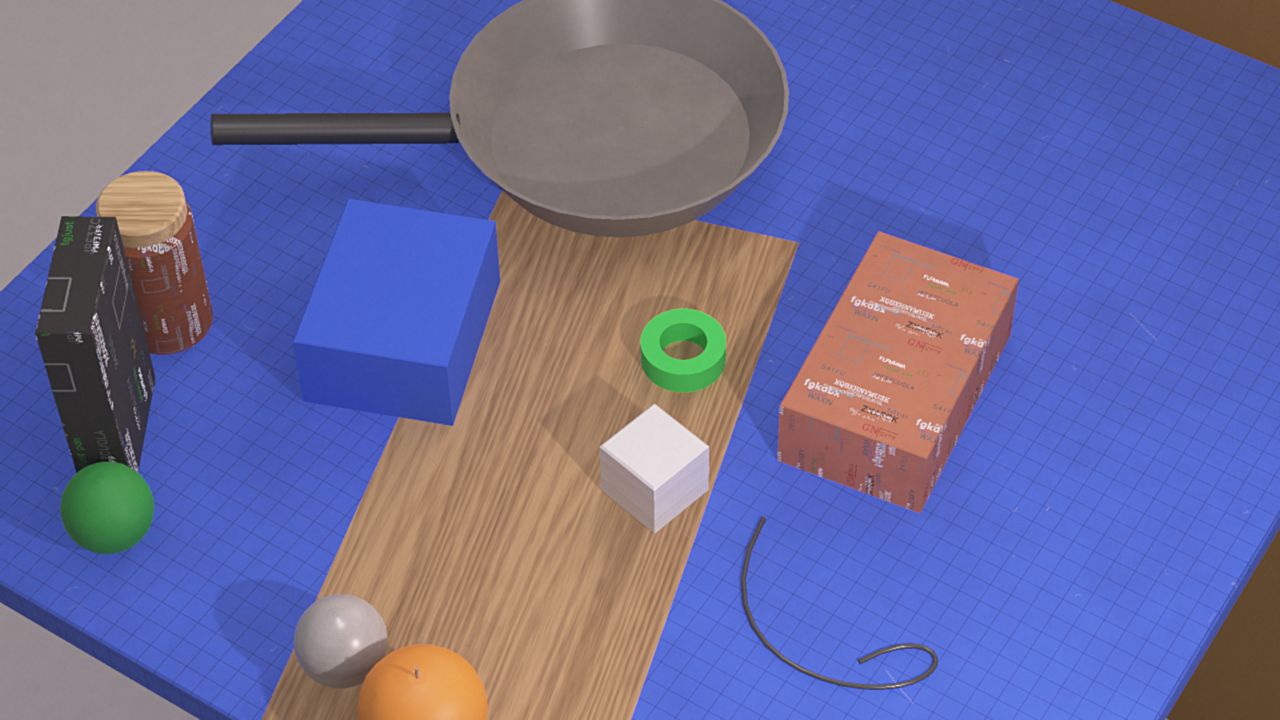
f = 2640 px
Prompt: Are the camera and the pan at (588,111) separated by more than 5 meters? True or false?
Response: false

Prompt: How far is the pan at (588,111) away from the ball at (107,508)? A rough figure will do.
Response: approximately 0.5 meters

Prompt: Is the jar at (161,258) less than 1 meter out from the lens? True or false?
Response: false

